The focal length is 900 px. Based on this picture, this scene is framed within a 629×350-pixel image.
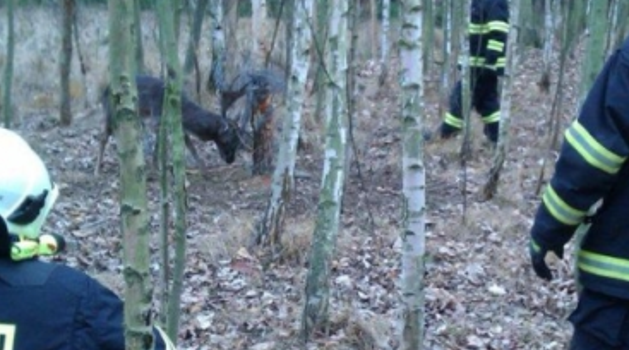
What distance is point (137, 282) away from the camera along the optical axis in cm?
222

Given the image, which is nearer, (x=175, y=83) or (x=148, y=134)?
(x=175, y=83)

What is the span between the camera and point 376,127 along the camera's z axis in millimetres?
12379

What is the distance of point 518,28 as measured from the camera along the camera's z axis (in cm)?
892

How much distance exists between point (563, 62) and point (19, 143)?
6854 millimetres

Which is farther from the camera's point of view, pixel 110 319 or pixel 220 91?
pixel 220 91

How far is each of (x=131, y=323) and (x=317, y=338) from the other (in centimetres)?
330

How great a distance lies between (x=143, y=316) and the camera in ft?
7.33

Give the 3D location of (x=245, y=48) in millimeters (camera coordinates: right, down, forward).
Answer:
(-1072, -1977, 14369)

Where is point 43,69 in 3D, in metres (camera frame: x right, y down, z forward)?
(-4.68, -1.82, 15.98)

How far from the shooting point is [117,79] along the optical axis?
2136 mm

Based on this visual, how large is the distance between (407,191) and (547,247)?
3.05ft

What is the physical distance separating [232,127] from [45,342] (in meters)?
8.33

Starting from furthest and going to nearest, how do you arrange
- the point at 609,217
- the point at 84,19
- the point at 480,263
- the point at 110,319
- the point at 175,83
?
the point at 84,19 > the point at 480,263 > the point at 175,83 > the point at 609,217 > the point at 110,319

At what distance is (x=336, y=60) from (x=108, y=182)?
5.03 metres

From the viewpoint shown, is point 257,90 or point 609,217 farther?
point 257,90

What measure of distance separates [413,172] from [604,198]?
3.55ft

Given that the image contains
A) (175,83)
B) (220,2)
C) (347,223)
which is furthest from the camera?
(220,2)

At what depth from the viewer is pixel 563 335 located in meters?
5.46

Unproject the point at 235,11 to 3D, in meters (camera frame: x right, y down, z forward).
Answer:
(-1.20, -2.50, 14.02)

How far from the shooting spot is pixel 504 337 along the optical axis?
5.46m

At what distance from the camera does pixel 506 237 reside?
24.8 ft

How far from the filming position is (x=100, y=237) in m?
7.82
